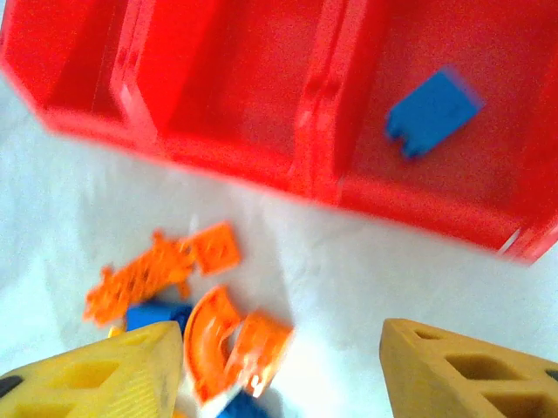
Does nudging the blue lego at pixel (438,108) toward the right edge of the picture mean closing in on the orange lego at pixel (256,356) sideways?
No
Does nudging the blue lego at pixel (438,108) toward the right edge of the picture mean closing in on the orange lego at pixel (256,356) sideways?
No
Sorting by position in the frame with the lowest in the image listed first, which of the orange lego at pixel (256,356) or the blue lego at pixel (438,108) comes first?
The orange lego
